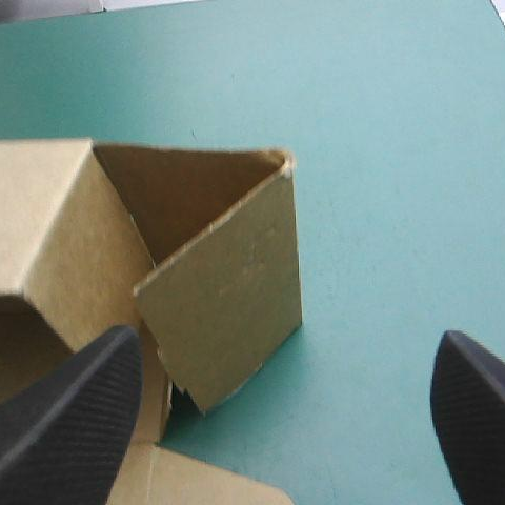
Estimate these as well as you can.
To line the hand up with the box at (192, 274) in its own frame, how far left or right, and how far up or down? left 5 cm and down 4 cm
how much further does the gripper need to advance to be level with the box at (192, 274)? 13 cm
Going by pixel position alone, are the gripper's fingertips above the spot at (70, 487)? yes
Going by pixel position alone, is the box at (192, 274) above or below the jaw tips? above
